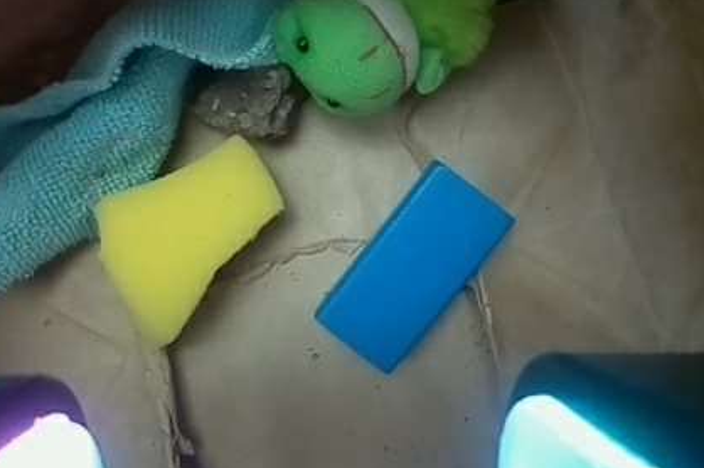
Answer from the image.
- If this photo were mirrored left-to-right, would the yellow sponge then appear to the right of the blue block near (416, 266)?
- Yes.
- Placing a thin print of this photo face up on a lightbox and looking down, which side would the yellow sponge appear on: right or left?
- Left.
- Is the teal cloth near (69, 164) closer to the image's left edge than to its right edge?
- Yes.
